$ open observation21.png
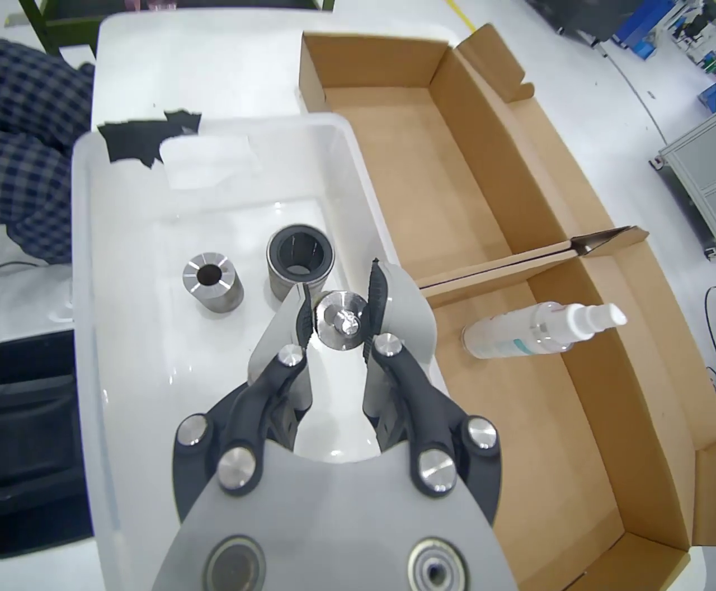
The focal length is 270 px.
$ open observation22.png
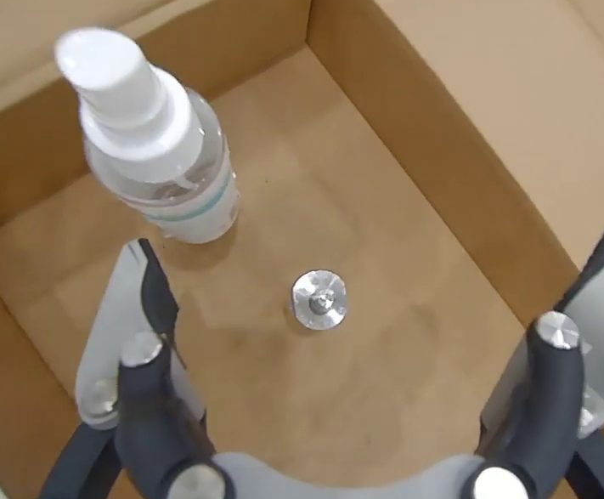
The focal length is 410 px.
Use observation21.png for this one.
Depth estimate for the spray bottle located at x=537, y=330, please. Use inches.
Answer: 7.7in
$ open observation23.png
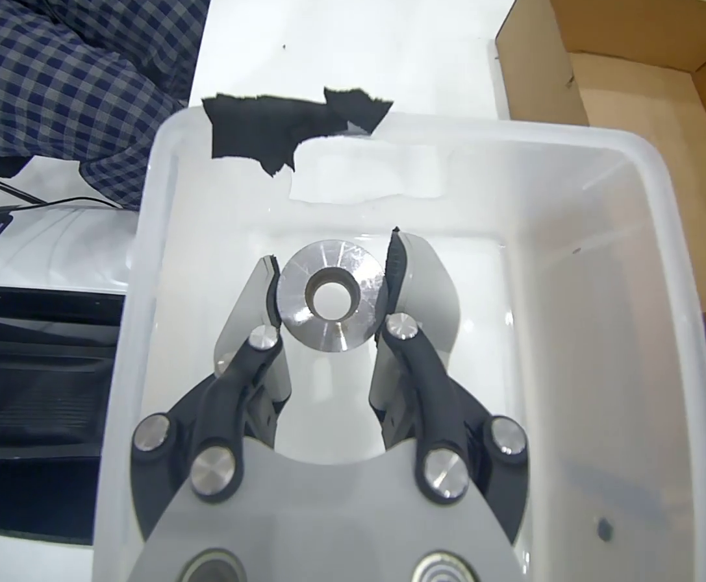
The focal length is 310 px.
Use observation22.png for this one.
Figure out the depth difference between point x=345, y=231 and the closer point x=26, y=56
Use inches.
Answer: 2.7in
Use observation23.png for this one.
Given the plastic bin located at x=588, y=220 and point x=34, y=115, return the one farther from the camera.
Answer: point x=34, y=115
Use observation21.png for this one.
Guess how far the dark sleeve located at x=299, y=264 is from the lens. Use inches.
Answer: 9.5in
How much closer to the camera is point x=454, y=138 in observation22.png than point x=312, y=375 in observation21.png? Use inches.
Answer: 2.3in
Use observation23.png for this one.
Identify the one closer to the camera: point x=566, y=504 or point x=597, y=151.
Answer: point x=597, y=151
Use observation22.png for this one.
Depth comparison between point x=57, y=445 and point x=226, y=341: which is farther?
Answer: point x=226, y=341
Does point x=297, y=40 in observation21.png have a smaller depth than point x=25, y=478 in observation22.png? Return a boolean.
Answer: false
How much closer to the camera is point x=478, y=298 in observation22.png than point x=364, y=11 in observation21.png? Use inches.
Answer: 52.1in
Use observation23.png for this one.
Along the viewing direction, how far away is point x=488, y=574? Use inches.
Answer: 2.0in
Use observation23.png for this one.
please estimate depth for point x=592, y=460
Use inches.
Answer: 5.7in
